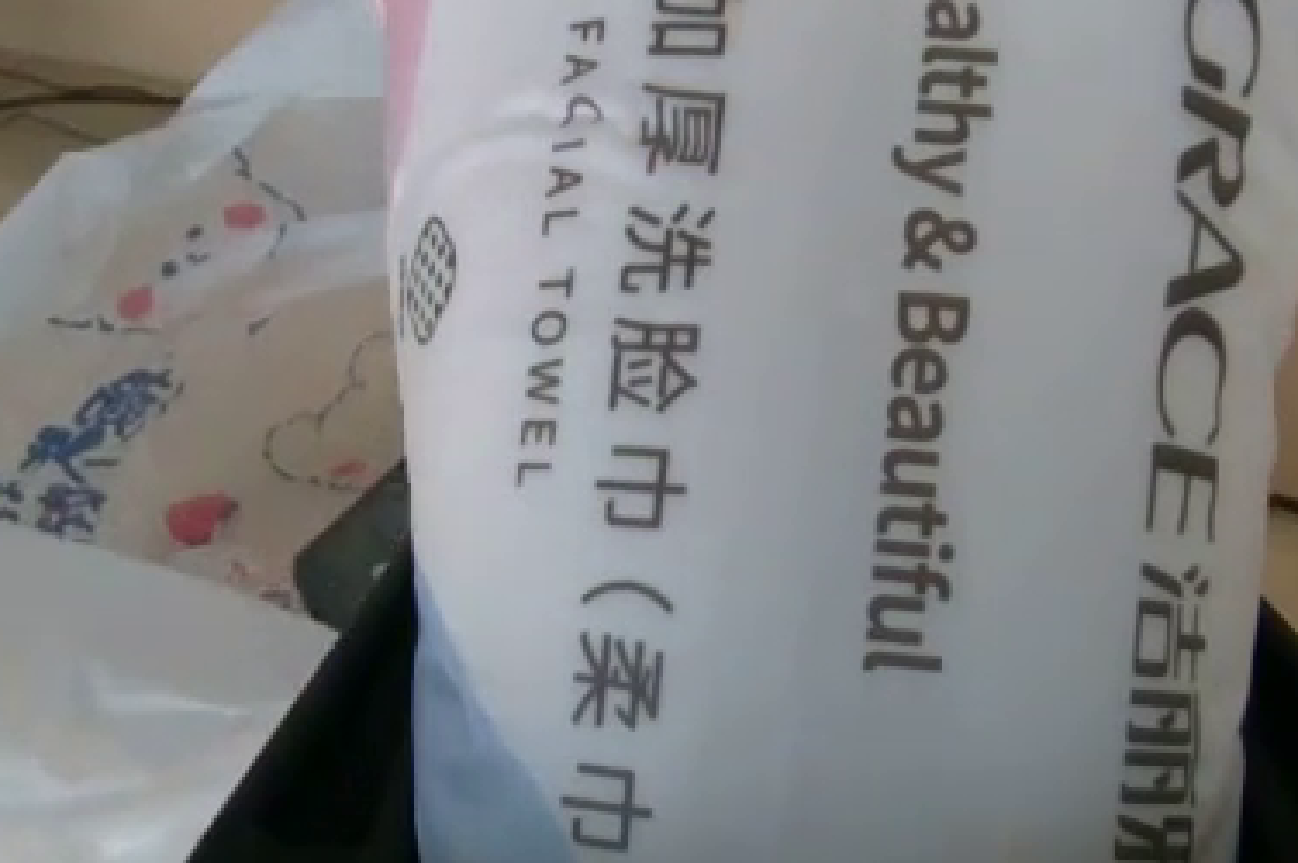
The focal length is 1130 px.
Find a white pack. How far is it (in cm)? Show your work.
Position in the image: (864, 191)
Opposite edges: (415, 526), (1261, 526)
Size in the image = 1261 - 415 = 846 px
Physical size ≈ 6.3 cm
Distance from the camera = focal length · physical size / size in the image = 1130 · 6.3 / 846 = 8.4 cm
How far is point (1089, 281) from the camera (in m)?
0.078
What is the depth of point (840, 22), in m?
0.076
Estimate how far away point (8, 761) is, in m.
0.205
